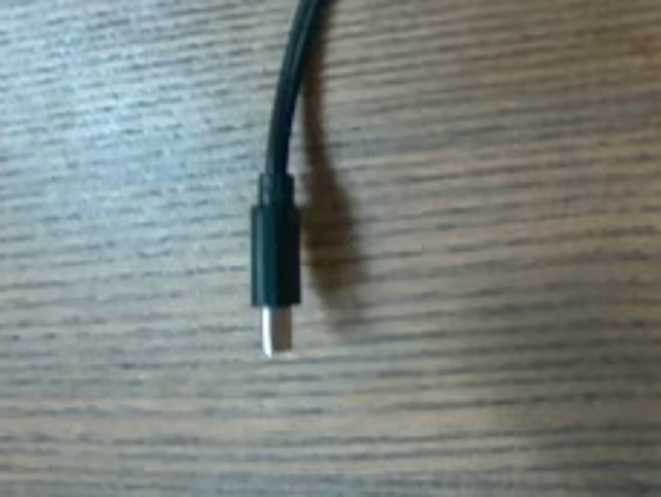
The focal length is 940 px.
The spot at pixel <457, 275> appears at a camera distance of 14.5 cm.
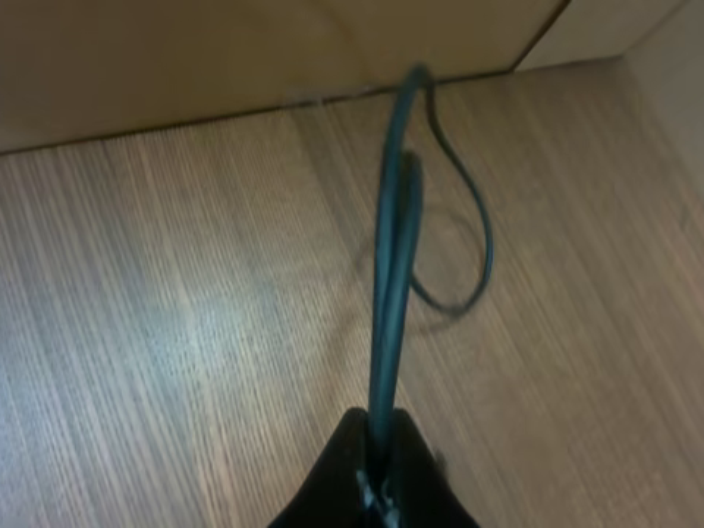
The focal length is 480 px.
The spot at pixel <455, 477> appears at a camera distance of 24.9 cm.
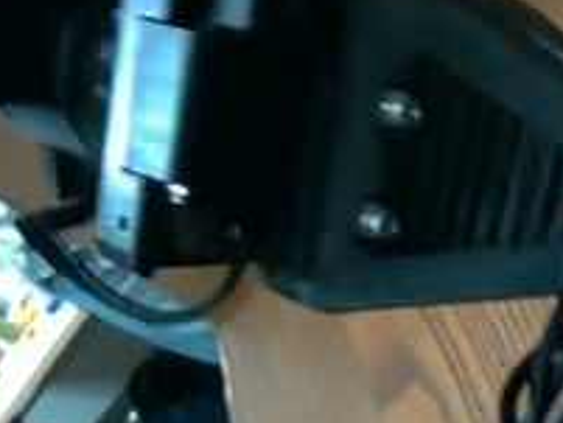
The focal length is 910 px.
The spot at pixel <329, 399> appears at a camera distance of 63.8 cm.
